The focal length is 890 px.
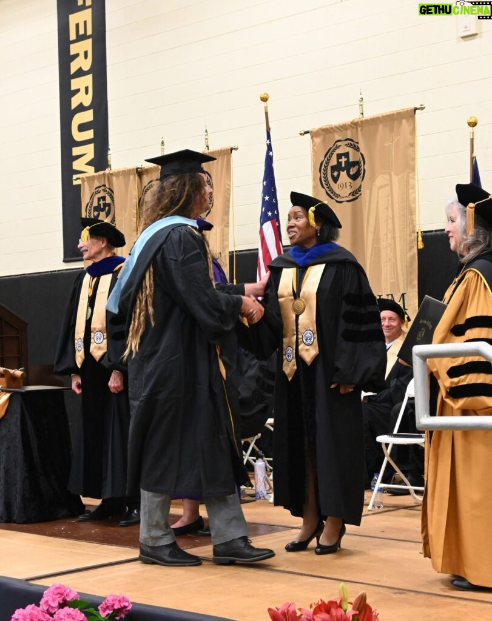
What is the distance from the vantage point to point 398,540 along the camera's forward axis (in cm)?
461

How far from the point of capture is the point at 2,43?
11500 mm

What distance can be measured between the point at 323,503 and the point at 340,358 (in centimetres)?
68

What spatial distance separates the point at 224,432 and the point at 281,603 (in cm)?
97

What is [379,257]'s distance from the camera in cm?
761

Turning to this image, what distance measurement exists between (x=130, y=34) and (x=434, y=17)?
151 inches

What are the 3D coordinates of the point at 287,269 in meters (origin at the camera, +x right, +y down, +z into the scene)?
(0.21, -0.21, 4.50)

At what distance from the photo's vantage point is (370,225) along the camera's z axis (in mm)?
7703

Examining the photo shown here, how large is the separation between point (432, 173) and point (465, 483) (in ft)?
16.2

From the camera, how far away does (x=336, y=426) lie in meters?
4.24

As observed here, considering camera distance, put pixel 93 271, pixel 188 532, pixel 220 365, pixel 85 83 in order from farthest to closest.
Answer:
pixel 85 83 → pixel 93 271 → pixel 188 532 → pixel 220 365

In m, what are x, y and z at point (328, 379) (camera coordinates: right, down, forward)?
(0.40, 0.33, 4.27)

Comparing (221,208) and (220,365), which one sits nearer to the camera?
(220,365)

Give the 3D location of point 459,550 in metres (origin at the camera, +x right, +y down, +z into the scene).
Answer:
(0.83, 0.94, 3.47)

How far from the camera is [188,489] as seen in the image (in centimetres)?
390

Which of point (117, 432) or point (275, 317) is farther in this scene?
point (117, 432)

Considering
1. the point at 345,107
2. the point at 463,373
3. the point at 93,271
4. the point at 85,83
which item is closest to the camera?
the point at 463,373

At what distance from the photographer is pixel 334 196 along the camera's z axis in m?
8.01

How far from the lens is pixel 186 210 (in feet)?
13.9

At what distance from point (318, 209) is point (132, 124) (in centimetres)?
620

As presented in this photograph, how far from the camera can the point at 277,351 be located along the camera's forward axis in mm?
4539

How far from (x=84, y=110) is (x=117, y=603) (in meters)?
8.62

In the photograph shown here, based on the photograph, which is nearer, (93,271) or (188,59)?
(93,271)
